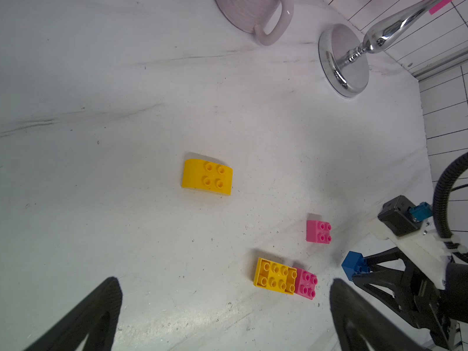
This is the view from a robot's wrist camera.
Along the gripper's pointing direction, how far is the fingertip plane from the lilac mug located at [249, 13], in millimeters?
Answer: 284
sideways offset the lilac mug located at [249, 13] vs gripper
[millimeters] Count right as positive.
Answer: 32
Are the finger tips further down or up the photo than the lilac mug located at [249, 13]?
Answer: down
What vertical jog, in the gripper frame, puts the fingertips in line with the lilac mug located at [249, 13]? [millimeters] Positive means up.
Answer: 154
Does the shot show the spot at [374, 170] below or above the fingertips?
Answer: above
